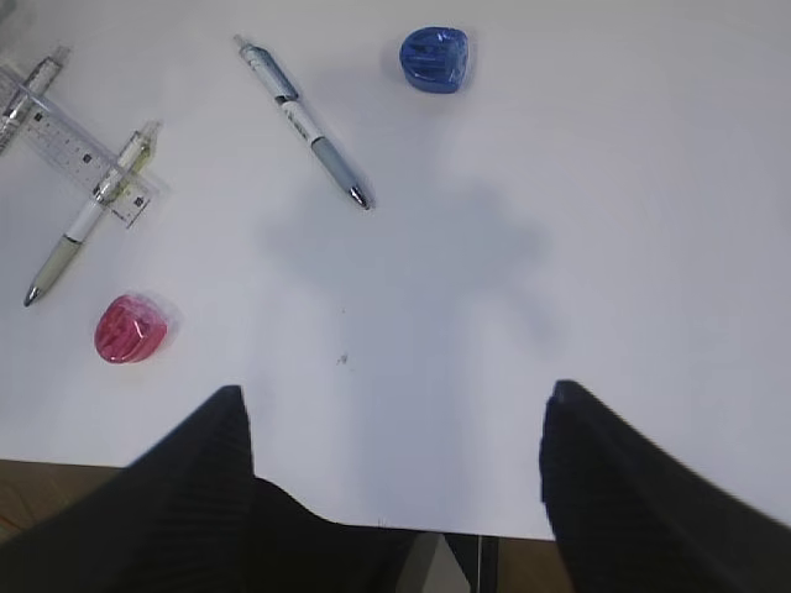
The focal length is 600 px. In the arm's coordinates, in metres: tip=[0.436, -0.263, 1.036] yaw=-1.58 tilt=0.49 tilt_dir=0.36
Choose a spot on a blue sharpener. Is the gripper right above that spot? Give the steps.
Blue sharpener: at (433, 59)
Going straight down, the gripper lands at: (462, 323)
Offset right in the picture ~ -0.016 m
Offset up in the picture ~ 0.162 m
Picture right, in the arm's axes = (cos(yaw), sin(yaw)) = (cos(-1.58), sin(-1.58)) = (-0.009, -1.000)
Picture up, in the arm's axes = (-sin(yaw), cos(yaw)) = (1.000, -0.009)
Move = offset right * picture right + offset up * picture up = -0.016 * (-0.009, -1.000) + 0.162 * (1.000, -0.009) = (0.162, 0.015) m
Goal = tip + move = (0.436, -0.263) + (0.162, 0.015) = (0.598, -0.248) m
Length of the move = sqrt(0.162**2 + 0.015**2) = 0.163 m
Lined up (within 0.02 m)? 0.163 >= 0.02, so no
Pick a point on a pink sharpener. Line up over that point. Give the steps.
Pink sharpener: at (130, 329)
Going straight down, the gripper lands at: (462, 323)
Offset right in the picture ~ -0.207 m
Offset up in the picture ~ -0.003 m
Picture right, in the arm's axes = (cos(yaw), sin(yaw)) = (cos(-1.58), sin(-1.58)) = (-0.009, -1.000)
Picture up, in the arm's axes = (-sin(yaw), cos(yaw)) = (1.000, -0.009)
Move = offset right * picture right + offset up * picture up = -0.207 * (-0.009, -1.000) + (-0.003) * (1.000, -0.009) = (-0.001, 0.207) m
Goal = tip + move = (0.436, -0.263) + (-0.001, 0.207) = (0.435, -0.056) m
Length of the move = sqrt((-0.001)**2 + 0.207**2) = 0.207 m
Lined up before the move (within 0.02 m)? 0.207 >= 0.02, so no
